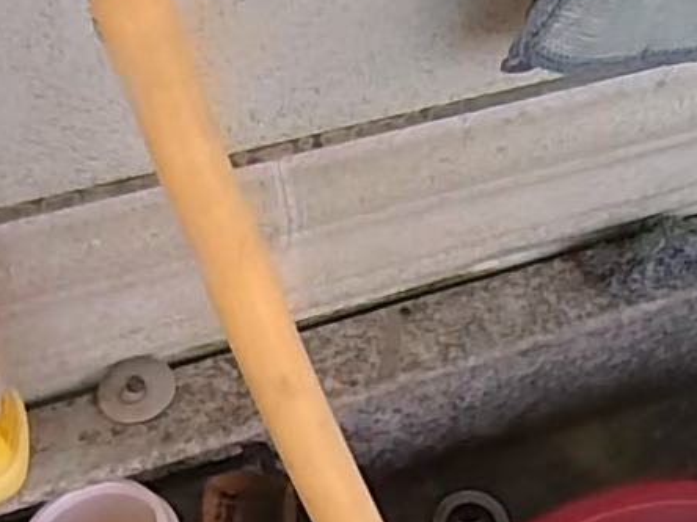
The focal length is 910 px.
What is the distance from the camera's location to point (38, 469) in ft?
1.75

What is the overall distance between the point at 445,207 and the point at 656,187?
0.16m

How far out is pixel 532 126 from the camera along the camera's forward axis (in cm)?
52.4

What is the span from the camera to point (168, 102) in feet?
0.86

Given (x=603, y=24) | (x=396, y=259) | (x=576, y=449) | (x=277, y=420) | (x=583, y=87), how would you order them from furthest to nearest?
(x=576, y=449)
(x=396, y=259)
(x=583, y=87)
(x=603, y=24)
(x=277, y=420)

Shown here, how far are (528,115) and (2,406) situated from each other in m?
0.33

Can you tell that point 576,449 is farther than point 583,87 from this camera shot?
Yes

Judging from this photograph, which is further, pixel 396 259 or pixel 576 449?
pixel 576 449

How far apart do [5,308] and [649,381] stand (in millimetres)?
533

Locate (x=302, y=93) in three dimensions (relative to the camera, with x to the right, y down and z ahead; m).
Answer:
(-0.024, -0.087, 0.468)

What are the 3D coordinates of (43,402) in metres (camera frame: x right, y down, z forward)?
(-0.191, 0.088, 0.566)

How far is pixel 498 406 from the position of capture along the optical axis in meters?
0.73

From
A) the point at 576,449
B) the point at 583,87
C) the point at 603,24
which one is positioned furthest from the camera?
the point at 576,449

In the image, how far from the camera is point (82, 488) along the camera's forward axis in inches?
20.94

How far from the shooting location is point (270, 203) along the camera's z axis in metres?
0.50

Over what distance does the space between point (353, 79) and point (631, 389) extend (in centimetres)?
43.8

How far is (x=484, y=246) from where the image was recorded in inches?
23.37

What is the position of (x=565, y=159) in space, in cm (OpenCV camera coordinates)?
(13.1, -6.2, 54.7)

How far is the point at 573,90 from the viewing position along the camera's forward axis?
0.52 m

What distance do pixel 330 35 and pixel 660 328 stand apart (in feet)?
1.35

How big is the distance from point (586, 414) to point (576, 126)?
1.076ft

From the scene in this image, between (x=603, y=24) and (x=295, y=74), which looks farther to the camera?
(x=295, y=74)

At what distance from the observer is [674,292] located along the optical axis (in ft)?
1.96
